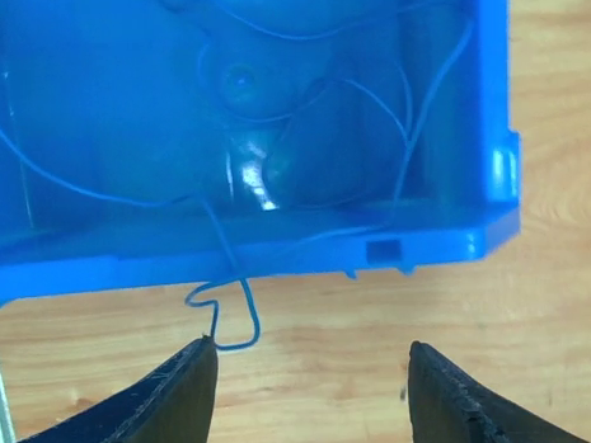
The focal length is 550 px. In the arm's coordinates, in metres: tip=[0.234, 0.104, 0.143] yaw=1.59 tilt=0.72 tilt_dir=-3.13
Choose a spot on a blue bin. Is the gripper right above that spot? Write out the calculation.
Blue bin: pixel (83, 264)
Where the gripper would land: (308, 277)
Error right in the picture ≈ -0.069 m
Error up in the picture ≈ 0.020 m
Picture right, in the arm's axes = (cos(yaw), sin(yaw)) = (cos(1.59), sin(1.59)) = (-0.019, 1.000)
Picture up, in the arm's axes = (-sin(yaw), cos(yaw)) = (-1.000, -0.019)
Move = error right · picture right + error up · picture up = -0.069 · (-0.019, 1.000) + 0.020 · (-1.000, -0.019) = (-0.019, -0.069) m
Goal = tip + move = (0.234, 0.104) + (-0.019, -0.069) = (0.215, 0.035) m
Distance to move = √((-0.019)² + (-0.069)²) = 0.072 m
Lined up (within 0.02 m)? 0.072 ≥ 0.02, so no
